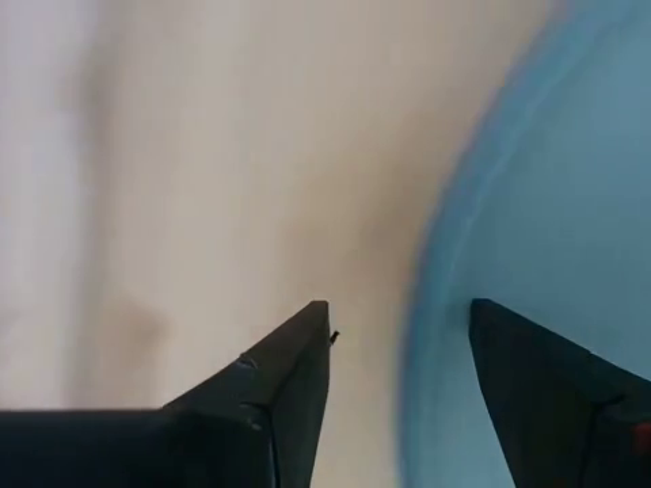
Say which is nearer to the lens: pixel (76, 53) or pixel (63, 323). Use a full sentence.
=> Between pixel (63, 323) and pixel (76, 53), the nearer to the camera turns out to be pixel (76, 53).
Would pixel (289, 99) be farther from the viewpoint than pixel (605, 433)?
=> Yes.
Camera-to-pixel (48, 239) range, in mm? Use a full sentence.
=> Pixel (48, 239) has a depth from the camera of 196 millimetres.
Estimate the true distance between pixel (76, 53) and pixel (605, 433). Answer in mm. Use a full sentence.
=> Pixel (76, 53) and pixel (605, 433) sit about 201 millimetres from each other.
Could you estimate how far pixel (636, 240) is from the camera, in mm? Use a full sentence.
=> The distance from the camera to pixel (636, 240) is 95 millimetres.
